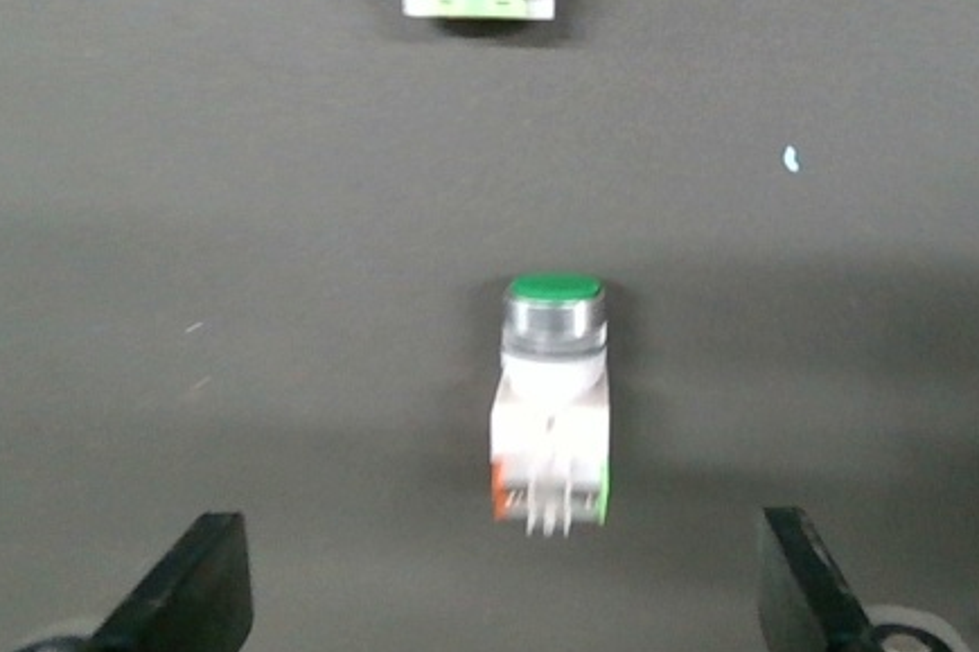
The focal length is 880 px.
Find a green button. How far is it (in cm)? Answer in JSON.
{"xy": [537, 285], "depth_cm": 23.2}
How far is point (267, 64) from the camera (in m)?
0.240
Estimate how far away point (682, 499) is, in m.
0.263
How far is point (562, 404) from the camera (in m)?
0.225
